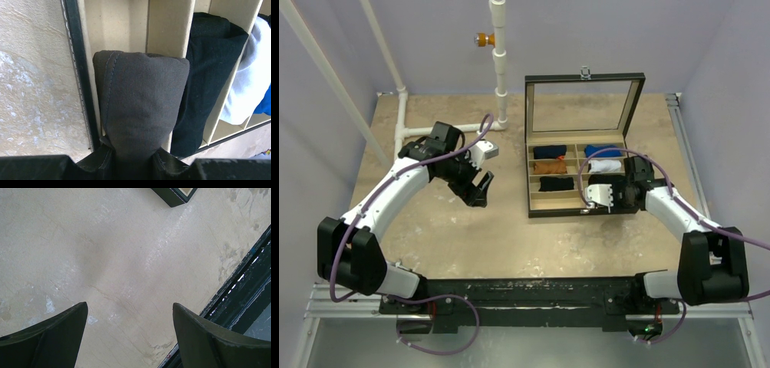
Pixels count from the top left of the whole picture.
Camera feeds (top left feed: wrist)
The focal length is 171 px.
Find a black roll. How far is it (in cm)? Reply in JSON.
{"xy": [205, 67], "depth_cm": 11.9}
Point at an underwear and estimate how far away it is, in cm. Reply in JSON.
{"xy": [142, 101], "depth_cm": 9.4}
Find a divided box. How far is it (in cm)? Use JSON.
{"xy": [77, 58], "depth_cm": 8.1}
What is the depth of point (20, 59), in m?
0.12
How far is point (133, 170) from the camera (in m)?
0.10
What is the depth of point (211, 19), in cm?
12.3
